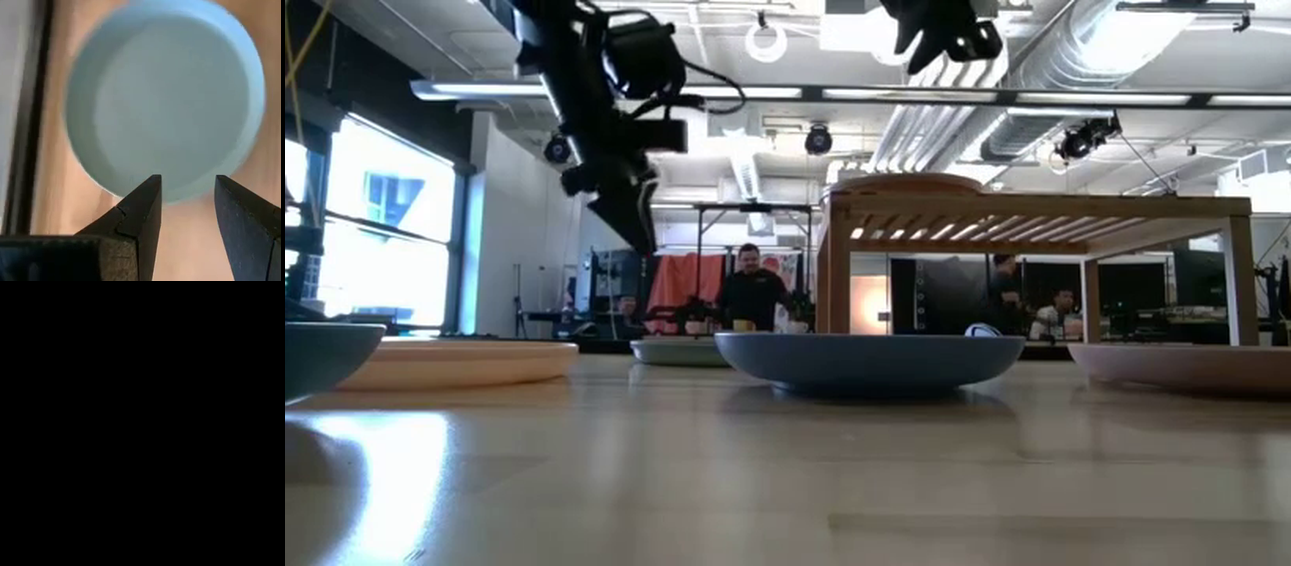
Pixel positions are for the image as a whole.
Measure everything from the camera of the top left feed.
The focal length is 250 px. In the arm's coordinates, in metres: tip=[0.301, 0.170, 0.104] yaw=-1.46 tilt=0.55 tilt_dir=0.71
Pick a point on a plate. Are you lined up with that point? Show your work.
Plate: pixel (163, 94)
Spot straight below the gripper: (225, 177)
Offset right in the picture ≈ -0.055 m
Offset up in the picture ≈ 0.078 m
Picture right, in the arm's axes = (cos(yaw), sin(yaw)) = (cos(-1.46), sin(-1.46)) = (0.111, -0.994)
Picture up, in the arm's axes = (-sin(yaw), cos(yaw)) = (0.994, 0.111)
Move = offset right × picture right + offset up × picture up = -0.055 × (0.111, -0.994) + 0.078 × (0.994, 0.111) = (0.071, 0.063) m
Goal = tip + move = (0.301, 0.170) + (0.071, 0.063) = (0.372, 0.233) m
Length of the move = √(0.071² + 0.063²) = 0.095 m
Lined up (within 0.02 m)? 0.095 ≥ 0.02, so no
